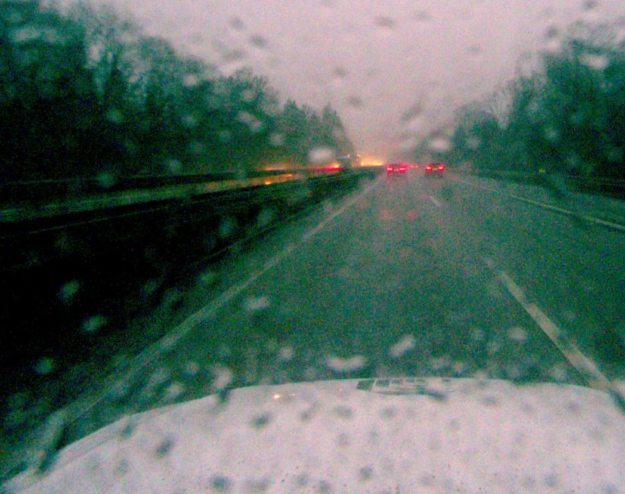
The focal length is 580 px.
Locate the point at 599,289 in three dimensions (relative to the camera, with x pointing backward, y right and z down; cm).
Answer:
(-656, 337, 51)

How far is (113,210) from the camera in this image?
9.52 metres

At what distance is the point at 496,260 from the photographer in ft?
28.3

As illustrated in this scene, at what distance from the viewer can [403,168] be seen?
54.6 metres

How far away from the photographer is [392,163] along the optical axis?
179ft

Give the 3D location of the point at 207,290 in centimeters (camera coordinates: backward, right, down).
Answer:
(-744, -125, 49)

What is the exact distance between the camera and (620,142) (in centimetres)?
3685

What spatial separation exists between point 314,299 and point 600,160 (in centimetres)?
3728

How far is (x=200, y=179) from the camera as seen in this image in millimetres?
12113

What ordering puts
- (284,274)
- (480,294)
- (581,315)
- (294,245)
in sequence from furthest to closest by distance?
1. (294,245)
2. (284,274)
3. (480,294)
4. (581,315)

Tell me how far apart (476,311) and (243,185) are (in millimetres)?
11078

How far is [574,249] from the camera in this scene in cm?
945

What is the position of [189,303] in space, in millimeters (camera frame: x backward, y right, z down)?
(-6900, -1336, 591)

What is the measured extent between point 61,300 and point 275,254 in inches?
161

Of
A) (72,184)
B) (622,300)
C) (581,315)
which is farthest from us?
(72,184)

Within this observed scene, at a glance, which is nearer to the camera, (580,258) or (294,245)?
(580,258)

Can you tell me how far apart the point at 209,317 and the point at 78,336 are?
1.19 meters

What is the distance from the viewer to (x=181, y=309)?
647 centimetres

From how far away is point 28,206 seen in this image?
23.7 ft

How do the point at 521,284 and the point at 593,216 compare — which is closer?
the point at 521,284

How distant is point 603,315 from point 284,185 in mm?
16763

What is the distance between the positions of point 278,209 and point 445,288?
10.8 m

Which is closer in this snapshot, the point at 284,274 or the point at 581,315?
the point at 581,315
